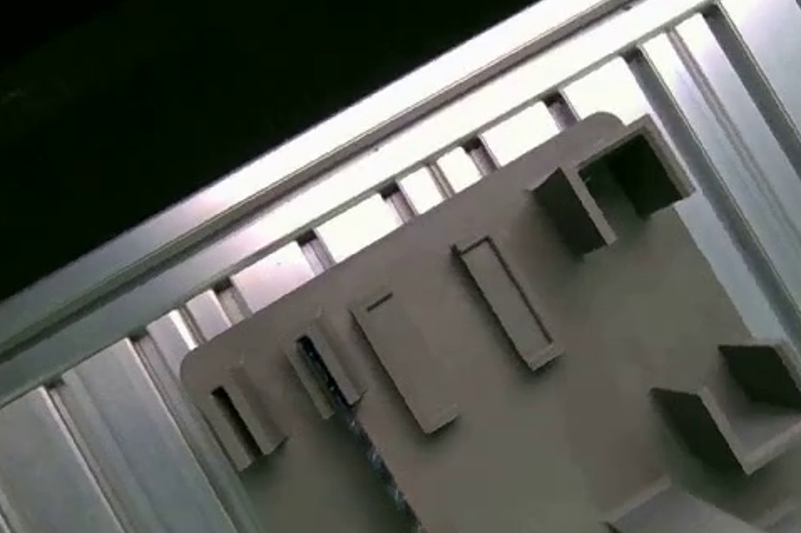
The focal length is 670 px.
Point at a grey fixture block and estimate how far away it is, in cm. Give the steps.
Location: (708, 411)
Edges: (687, 442), (797, 369)
Size in the image = √((797 - 687)² + (442 - 369)²) = 132 px
Actual size ≈ 4.8 cm
Distance from the camera = focal length · actual size / size in the image = 670 · 4.8 / 132 = 24.4 cm
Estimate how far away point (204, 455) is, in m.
0.266
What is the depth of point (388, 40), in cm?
106.7
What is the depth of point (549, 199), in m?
0.258
